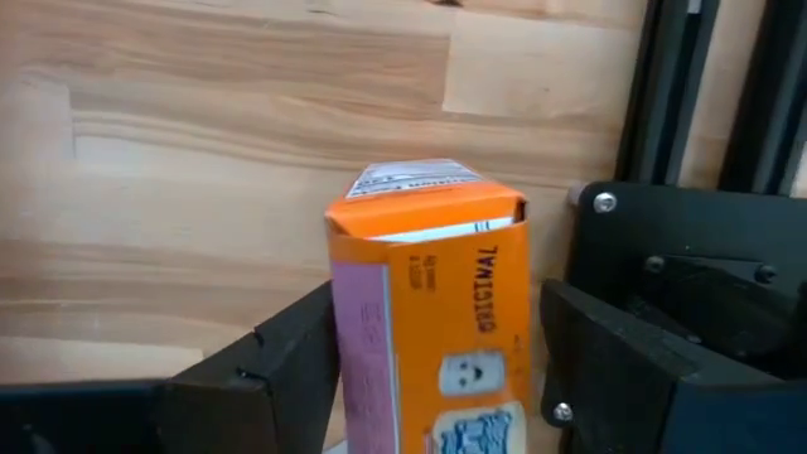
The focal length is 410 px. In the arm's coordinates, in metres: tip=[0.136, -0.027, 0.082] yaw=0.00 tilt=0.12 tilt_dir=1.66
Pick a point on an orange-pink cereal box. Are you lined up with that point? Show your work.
Orange-pink cereal box: at (431, 317)
Where the gripper would land: (451, 297)
Error right in the picture ~ -0.007 m
Error up in the picture ~ 0.009 m (measured parallel to the ground, though from here the point appears below the landing spot)
Picture right, in the arm's axes = (cos(yaw), sin(yaw)) = (cos(0.00), sin(0.00)) = (1.000, 0.000)
Picture up, in the arm's axes = (-sin(yaw), cos(yaw)) = (0.000, 1.000)
Move = error right * picture right + error up * picture up = -0.007 * (1.000, 0.000) + 0.009 * (0.000, 1.000) = (-0.007, 0.009) m
Goal = tip + move = (0.136, -0.027) + (-0.007, 0.009) = (0.129, -0.018) m
Length of the move = sqrt((-0.007)**2 + 0.009**2) = 0.011 m
Lined up (within 0.02 m)? 0.011 < 0.02, so yes
